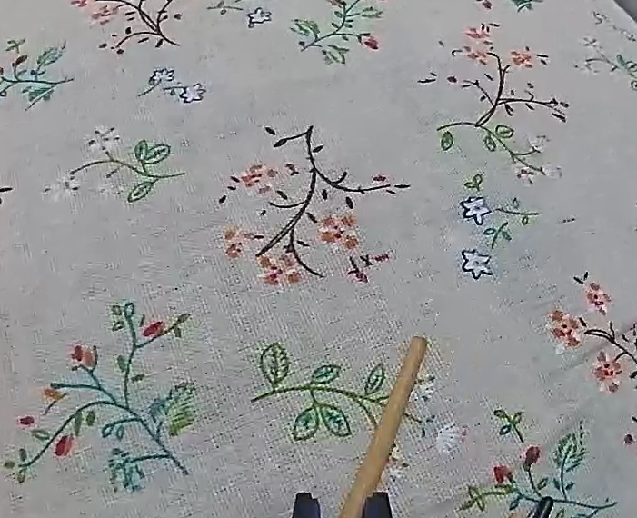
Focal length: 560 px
1. Which is nearer to the camera, would you say: the spot at 387,457 or the spot at 16,58? Reply in plain English.
The nearer one is the spot at 387,457.
2. I'd like the distance from the camera to the spot at 513,18. In centimetres, please. Reply in plain English.
It's 21.6 cm away.
3. Distance of the spot at 511,357 from the lens? In centimetres, please. Reply in plain English.
I'd say 13.9 cm.
4. How much distance separates the camera from the spot at 609,102? In centimetres, please. Reply in plain English.
Looks like 19.6 cm.
5. What depth would a depth sensor at the camera report for the spot at 599,0? In centimetres, please. Reply in plain English.
The spot at 599,0 sits about 23.8 cm away.
6. how far away is the spot at 240,419 from the camera in this shot
In centimetres, please. Reply in plain English.
About 12.5 cm.
7. If you measured straight from the spot at 16,58 to the spot at 609,102 with a ruler, what would you get? In centimetres, please. Reply in plain English.
About 22.3 cm apart.
